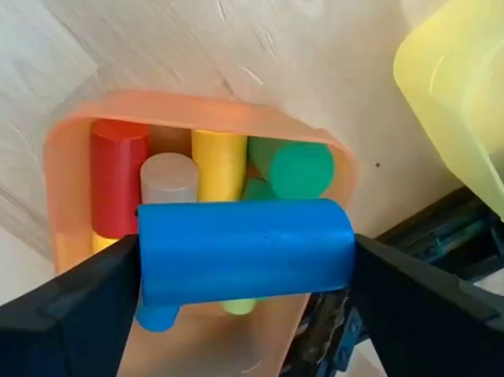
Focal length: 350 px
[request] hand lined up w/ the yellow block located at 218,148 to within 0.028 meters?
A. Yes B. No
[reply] A. Yes
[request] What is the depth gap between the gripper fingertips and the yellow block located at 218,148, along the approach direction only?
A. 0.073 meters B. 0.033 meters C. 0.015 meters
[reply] A. 0.073 meters
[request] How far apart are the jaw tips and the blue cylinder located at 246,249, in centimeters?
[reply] 1.7 centimeters
